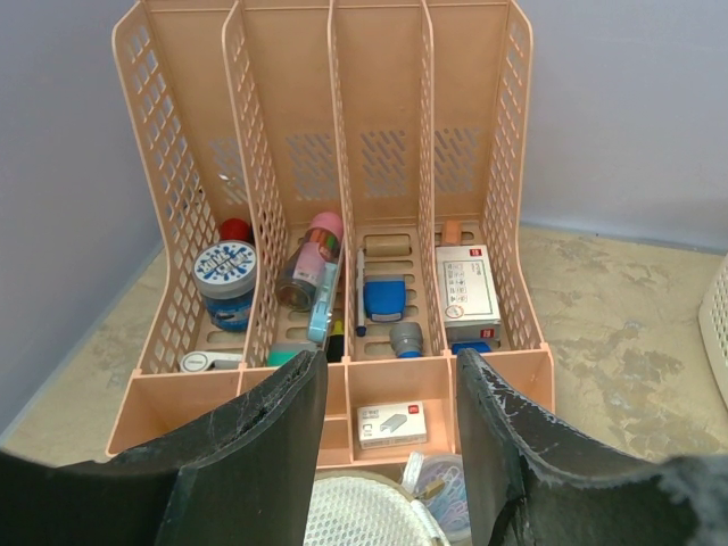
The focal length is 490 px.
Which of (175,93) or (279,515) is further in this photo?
(175,93)

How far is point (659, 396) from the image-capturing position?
438mm

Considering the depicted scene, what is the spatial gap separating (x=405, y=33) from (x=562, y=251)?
1.033ft

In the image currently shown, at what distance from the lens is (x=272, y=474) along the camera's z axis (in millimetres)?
91

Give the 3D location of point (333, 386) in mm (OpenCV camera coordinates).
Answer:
(-23, 89, 388)

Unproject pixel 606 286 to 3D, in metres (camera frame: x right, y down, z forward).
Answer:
(0.282, 0.015, 0.541)

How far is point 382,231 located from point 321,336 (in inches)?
7.77

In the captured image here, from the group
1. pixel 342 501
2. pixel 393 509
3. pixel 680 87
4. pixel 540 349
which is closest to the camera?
pixel 393 509

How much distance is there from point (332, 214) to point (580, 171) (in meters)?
0.304

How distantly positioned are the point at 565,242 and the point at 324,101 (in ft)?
1.107

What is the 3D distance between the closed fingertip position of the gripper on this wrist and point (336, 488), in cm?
19.0

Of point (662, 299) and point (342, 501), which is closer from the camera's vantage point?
point (342, 501)

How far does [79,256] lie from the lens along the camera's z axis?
55.3cm

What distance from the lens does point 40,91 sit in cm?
48.5

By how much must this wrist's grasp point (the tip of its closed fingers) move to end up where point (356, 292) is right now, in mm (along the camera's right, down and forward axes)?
(-15, -4, 385)

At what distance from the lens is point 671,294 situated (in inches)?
20.65

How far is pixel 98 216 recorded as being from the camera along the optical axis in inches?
22.53

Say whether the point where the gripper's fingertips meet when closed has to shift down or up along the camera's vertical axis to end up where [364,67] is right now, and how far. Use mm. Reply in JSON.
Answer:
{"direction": "up", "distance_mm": 221}

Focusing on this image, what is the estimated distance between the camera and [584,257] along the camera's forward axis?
0.575 meters

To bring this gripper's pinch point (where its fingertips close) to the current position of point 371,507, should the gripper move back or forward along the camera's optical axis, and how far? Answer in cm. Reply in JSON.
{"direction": "forward", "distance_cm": 13.6}

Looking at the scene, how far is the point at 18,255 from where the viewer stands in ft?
1.595

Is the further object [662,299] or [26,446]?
[662,299]

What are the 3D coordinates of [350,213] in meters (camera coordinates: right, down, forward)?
(-0.012, -0.063, 0.521)

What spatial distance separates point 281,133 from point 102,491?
0.506 m

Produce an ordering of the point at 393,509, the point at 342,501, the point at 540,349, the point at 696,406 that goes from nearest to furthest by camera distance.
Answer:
the point at 393,509, the point at 342,501, the point at 540,349, the point at 696,406

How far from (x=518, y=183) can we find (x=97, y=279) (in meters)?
0.467

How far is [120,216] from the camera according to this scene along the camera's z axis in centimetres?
60.5
